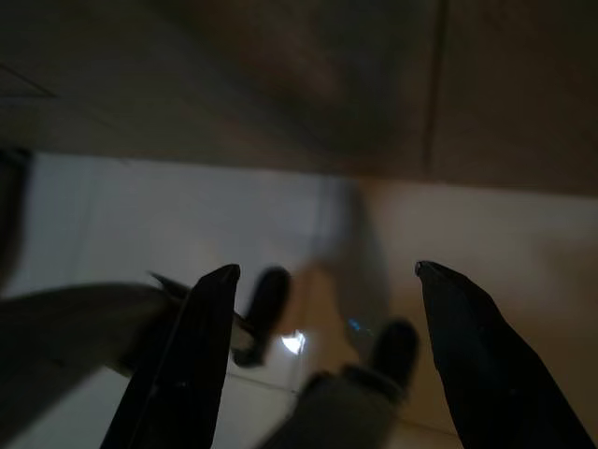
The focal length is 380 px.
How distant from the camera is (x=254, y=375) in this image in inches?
26.72

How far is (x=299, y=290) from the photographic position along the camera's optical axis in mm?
691

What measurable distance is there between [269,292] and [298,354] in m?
0.123

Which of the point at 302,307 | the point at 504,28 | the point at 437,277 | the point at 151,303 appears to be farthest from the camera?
the point at 302,307

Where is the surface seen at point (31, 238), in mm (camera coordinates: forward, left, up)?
(905, 658, -71)

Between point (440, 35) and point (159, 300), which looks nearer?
point (440, 35)

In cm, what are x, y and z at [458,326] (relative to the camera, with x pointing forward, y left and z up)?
(8.5, -3.6, -2.7)

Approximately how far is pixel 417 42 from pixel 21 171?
1.067 metres

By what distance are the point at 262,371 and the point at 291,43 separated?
565mm

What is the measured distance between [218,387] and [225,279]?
0.026 m

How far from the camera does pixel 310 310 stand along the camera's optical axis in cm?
67.7

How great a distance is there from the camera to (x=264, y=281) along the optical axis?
0.714 m

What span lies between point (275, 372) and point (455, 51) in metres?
0.582

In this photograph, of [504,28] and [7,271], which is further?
[7,271]

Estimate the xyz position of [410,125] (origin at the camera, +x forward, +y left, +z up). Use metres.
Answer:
(0.425, -0.124, 0.096)

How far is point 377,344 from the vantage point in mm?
631

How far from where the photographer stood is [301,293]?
68.8cm

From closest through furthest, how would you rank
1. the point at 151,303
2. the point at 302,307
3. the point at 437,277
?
the point at 437,277 < the point at 151,303 < the point at 302,307

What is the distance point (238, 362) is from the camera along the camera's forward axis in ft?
2.256

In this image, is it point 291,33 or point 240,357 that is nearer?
point 291,33

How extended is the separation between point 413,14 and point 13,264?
3.436ft

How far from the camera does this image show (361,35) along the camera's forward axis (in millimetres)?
290

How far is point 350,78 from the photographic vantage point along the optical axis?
1.150 ft
